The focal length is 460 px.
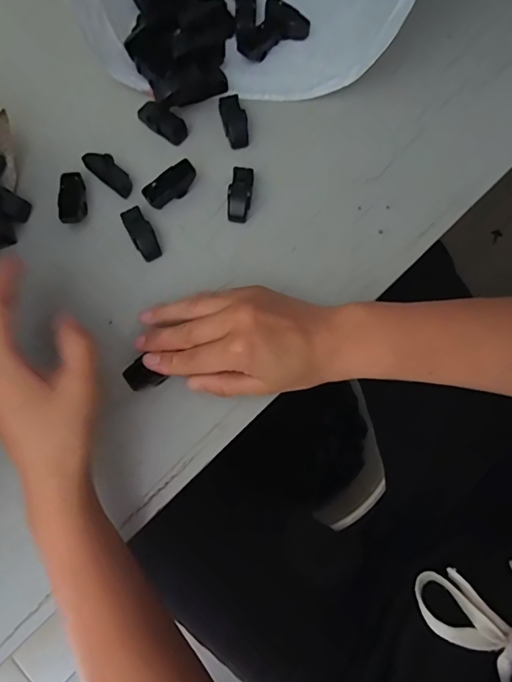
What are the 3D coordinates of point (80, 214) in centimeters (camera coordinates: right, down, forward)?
(-14.2, -10.2, 36.9)

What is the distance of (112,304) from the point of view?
1.211 feet

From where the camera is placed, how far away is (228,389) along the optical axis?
0.325 meters

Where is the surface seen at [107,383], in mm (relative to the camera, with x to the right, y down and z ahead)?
(-116, 33, 351)

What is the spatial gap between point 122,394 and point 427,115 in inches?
13.80

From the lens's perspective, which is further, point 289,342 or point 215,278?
point 215,278

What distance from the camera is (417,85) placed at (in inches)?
16.70

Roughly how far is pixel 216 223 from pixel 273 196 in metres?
0.052

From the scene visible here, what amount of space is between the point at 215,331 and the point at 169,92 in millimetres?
219

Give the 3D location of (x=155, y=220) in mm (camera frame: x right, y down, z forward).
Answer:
(-85, -101, 387)

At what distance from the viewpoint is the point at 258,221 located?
38.7 cm

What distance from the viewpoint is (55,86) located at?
0.418m

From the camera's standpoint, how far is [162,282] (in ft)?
1.235

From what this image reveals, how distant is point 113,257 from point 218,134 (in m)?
0.141

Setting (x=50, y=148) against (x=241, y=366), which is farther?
(x=50, y=148)

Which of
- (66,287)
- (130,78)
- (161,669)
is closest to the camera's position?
(161,669)

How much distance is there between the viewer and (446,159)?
1.332 feet

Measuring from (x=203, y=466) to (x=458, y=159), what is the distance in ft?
1.081

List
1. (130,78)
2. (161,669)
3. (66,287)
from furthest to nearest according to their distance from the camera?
(130,78) → (66,287) → (161,669)

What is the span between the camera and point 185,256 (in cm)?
38.2

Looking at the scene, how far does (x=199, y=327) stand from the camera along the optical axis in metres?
0.314

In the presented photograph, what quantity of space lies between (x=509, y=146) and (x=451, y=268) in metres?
0.159

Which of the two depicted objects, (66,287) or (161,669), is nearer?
(161,669)
